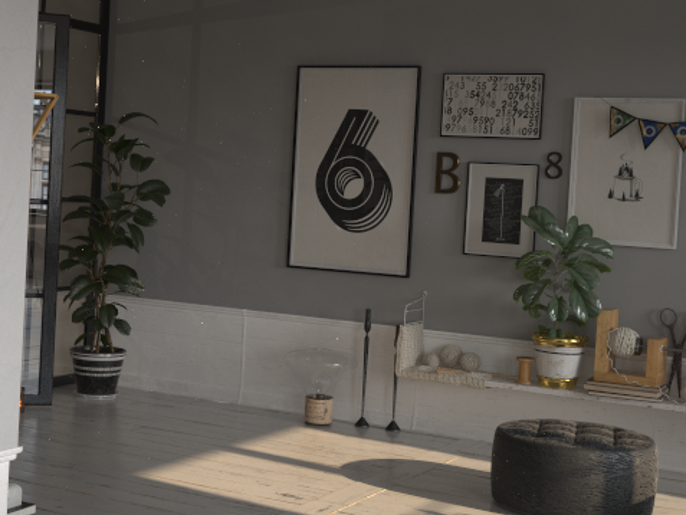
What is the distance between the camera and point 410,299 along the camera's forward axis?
7.48 meters

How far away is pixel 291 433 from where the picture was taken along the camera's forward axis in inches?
281

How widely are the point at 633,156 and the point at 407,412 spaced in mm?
1966

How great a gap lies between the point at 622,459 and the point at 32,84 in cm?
315

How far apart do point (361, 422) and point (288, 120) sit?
6.21ft

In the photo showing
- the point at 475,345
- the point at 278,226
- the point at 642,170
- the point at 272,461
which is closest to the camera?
the point at 272,461

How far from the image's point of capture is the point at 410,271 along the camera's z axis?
7477 millimetres

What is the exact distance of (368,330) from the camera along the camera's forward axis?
746 centimetres

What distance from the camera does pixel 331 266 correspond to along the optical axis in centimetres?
768

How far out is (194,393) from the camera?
26.7 feet

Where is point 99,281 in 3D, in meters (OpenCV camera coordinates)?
(-1.48, 0.14, 7.69)

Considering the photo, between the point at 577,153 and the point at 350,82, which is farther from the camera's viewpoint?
the point at 350,82

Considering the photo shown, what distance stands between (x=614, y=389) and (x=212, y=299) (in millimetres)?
2685

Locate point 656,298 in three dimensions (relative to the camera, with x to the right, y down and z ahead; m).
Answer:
(1.66, 0.21, 6.86)

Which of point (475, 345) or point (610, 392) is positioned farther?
point (475, 345)

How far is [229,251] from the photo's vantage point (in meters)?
8.02

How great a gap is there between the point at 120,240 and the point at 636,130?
3015 millimetres

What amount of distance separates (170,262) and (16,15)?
15.7 feet

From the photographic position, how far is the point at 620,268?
6.94 m

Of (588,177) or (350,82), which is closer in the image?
(588,177)

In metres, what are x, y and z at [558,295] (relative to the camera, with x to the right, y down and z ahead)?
(1.18, 0.21, 7.09)

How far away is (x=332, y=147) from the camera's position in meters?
7.66

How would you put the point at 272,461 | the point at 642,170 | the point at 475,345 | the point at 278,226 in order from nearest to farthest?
the point at 272,461 → the point at 642,170 → the point at 475,345 → the point at 278,226
